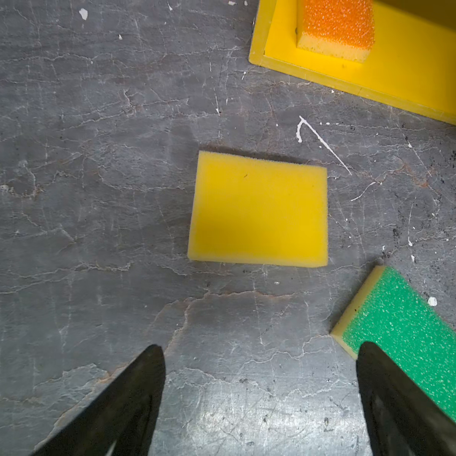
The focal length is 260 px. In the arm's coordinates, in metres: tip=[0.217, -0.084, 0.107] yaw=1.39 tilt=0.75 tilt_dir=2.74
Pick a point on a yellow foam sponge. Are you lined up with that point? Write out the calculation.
Yellow foam sponge: at (261, 206)
Spot straight below the gripper: (232, 328)
Gap right in the image ≈ 0.015 m
Gap up in the image ≈ 0.079 m
Image right, in the arm's axes = (cos(yaw), sin(yaw)) = (cos(1.39), sin(1.39)) = (0.180, 0.984)
Image up, in the arm's axes = (-sin(yaw), cos(yaw)) = (-0.984, 0.180)
Move = gap right × image right + gap up × image up = 0.015 × (0.180, 0.984) + 0.079 × (-0.984, 0.180) = (-0.075, 0.029) m
Goal = tip + move = (0.217, -0.084) + (-0.075, 0.029) = (0.142, -0.055) m
Distance to move = √((-0.075)² + 0.029²) = 0.080 m
Lined up (within 0.02 m)? 0.080 ≥ 0.02, so no
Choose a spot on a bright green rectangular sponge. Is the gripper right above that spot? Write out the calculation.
Bright green rectangular sponge: at (388, 315)
Spot straight below the gripper: (232, 328)
Gap right in the image ≈ 0.117 m
Gap up in the image ≈ 0.007 m
Image right, in the arm's axes = (cos(yaw), sin(yaw)) = (cos(1.39), sin(1.39)) = (0.180, 0.984)
Image up, in the arm's axes = (-sin(yaw), cos(yaw)) = (-0.984, 0.180)
Move = gap right × image right + gap up × image up = 0.117 × (0.180, 0.984) + 0.007 × (-0.984, 0.180) = (0.014, 0.116) m
Goal = tip + move = (0.217, -0.084) + (0.014, 0.116) = (0.231, 0.032) m
Distance to move = √(0.014² + 0.116²) = 0.117 m
Lined up (within 0.02 m)? 0.117 ≥ 0.02, so no
